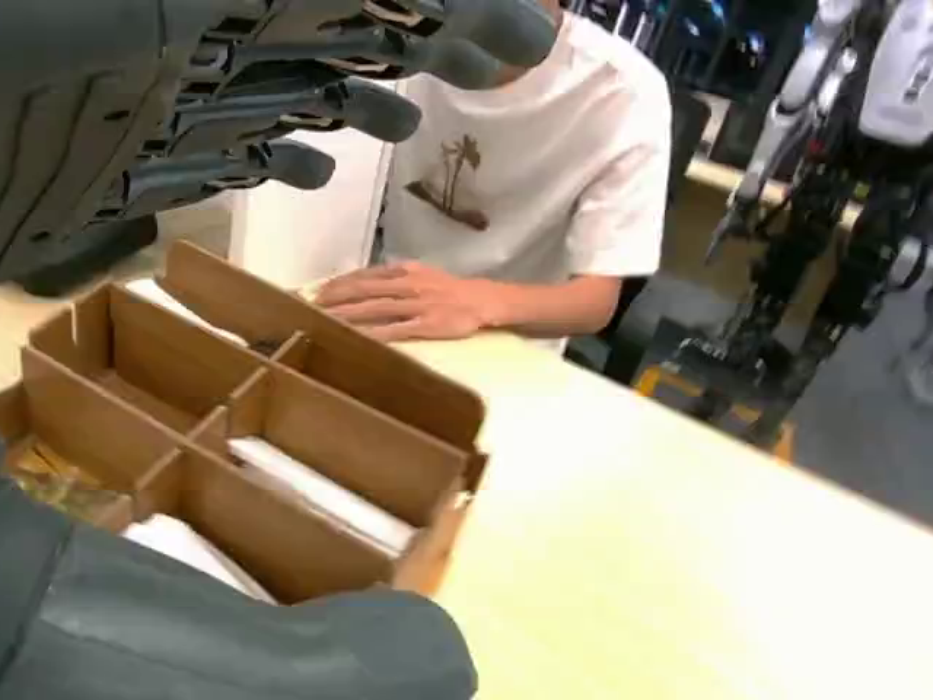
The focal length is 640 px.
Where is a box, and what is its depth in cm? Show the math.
Pixel: (143, 387)
Edges: (193, 526), (304, 300)
Span in pixels = sqrt((304 - 193)^2 + (526 - 300)^2) = 252 px
Actual span: about 11.6 cm
Distance from the camera = focal length * actual span / span in pixels = 640 * 11.6 / 252 = 29.5 cm
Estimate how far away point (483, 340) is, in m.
0.657
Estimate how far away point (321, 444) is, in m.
0.295
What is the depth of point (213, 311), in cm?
33.2
